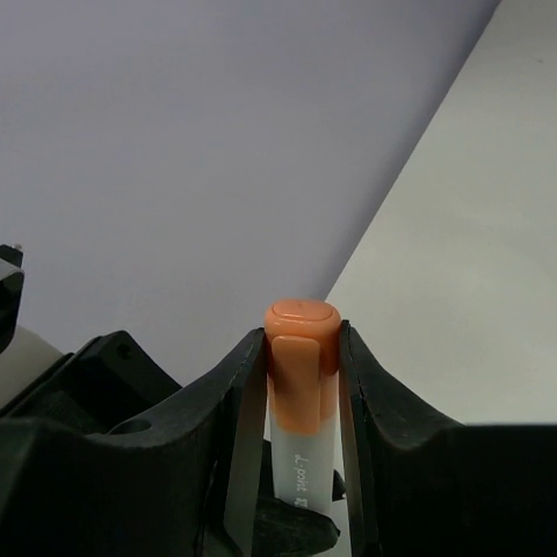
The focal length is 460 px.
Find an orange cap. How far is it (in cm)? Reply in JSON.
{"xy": [301, 327], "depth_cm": 13.4}
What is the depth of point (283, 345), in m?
0.14
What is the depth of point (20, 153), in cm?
45.5
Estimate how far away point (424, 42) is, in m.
0.60
